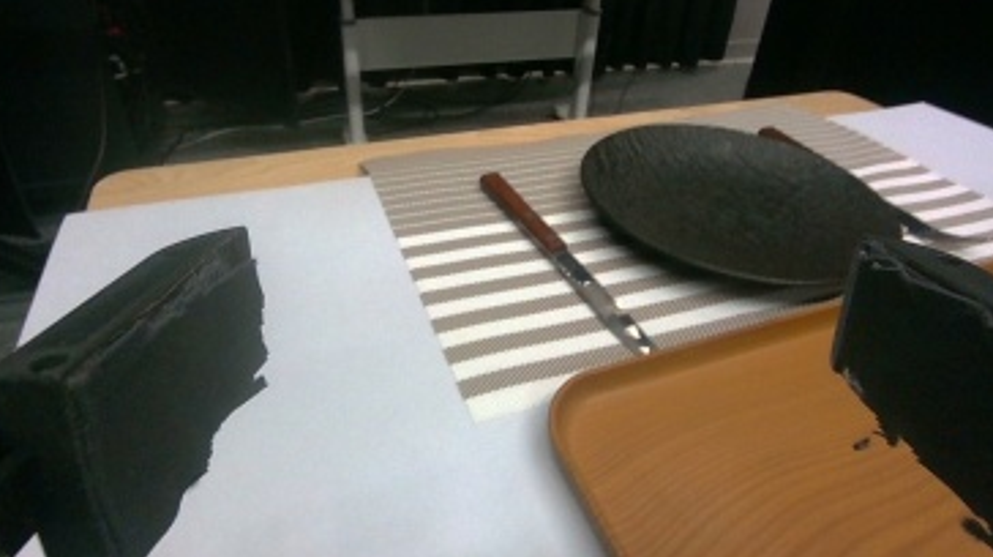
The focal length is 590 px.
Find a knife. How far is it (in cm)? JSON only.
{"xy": [500, 192], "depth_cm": 41.3}
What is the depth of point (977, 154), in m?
0.53
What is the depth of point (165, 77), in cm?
174.5
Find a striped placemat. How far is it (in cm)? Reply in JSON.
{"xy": [522, 334], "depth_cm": 31.0}
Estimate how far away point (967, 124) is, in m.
0.59
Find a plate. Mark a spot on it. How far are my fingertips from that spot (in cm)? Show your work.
Where the fingertips would meet: at (541, 272), depth ≈ 11.4 cm
Plate: at (721, 197), depth ≈ 42.3 cm
Forward = object depth − fingertip depth = 42.3 − 11.4 = 30.9 cm
Right of the fingertips ≈ 15.5 cm
Down from the fingertips ≈ -3.3 cm
Total distance = √(forward² + right² + down²) = √(30.9² + 15.5² + (-3.3)²) = 34.7 cm
